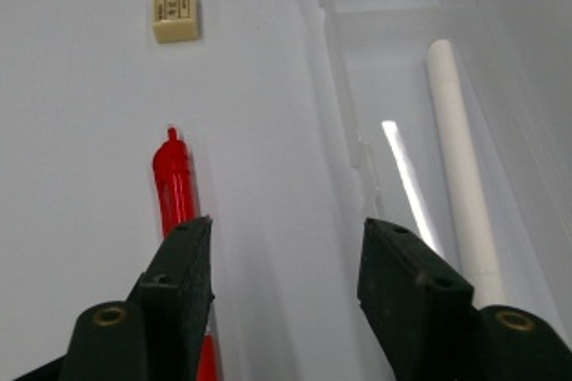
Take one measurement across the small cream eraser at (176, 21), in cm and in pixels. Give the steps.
Real size ≈ 2.2 cm
Endpoints: (153, 21), (197, 21)
Apparent size = 197 − 153 = 44 px
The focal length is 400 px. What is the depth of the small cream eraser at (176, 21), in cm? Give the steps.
Distance = focal length × real size / apparent size = 400 × 2.2 / 44 = 20.0 cm
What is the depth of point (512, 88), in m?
0.194
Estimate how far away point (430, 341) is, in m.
0.073
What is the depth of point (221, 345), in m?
0.151
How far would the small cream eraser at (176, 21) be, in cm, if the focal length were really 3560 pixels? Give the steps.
Distance = focal length × real size / apparent size = 3560 × 2.2 / 44 = 178.0 cm
